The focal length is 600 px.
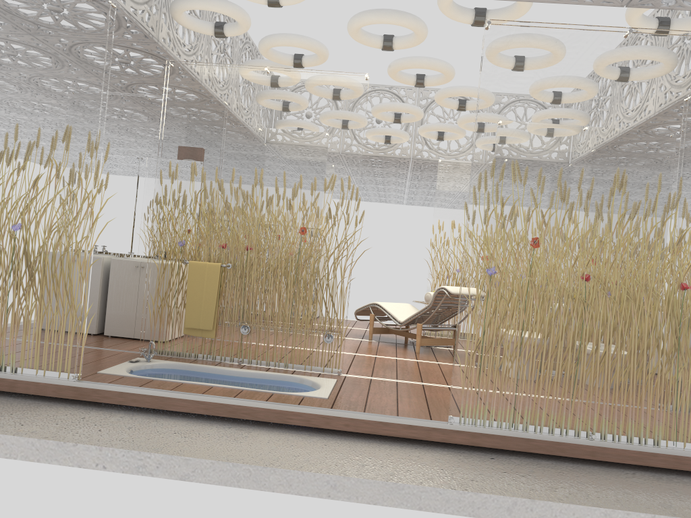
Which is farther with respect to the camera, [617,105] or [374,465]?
[617,105]

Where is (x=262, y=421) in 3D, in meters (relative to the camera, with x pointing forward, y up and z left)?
(4.09, -1.11, 0.57)

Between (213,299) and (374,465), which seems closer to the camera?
(374,465)

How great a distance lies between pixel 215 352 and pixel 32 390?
5.00 feet

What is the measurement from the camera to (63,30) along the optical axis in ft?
13.3

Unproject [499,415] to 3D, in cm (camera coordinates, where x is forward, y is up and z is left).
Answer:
(379, -99, -98)

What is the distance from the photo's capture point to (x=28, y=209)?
407 cm

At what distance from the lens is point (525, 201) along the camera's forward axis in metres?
3.80

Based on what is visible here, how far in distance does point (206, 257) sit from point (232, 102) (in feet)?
4.52

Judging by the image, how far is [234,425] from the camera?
3949 mm

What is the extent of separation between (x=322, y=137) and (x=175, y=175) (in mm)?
1341

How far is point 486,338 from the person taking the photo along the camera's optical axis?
150 inches

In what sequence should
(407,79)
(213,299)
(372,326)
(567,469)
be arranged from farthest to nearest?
(372,326) > (407,79) > (213,299) > (567,469)

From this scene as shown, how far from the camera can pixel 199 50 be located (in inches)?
256

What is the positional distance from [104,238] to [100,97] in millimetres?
2884

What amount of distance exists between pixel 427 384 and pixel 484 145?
223 cm

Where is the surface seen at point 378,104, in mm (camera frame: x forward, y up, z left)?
(7902, 2036, -441)

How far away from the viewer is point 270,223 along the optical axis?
205 inches

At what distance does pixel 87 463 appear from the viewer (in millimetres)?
3312

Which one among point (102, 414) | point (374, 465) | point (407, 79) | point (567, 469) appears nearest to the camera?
point (374, 465)

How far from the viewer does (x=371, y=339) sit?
7.65m

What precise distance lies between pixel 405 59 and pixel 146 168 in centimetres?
302
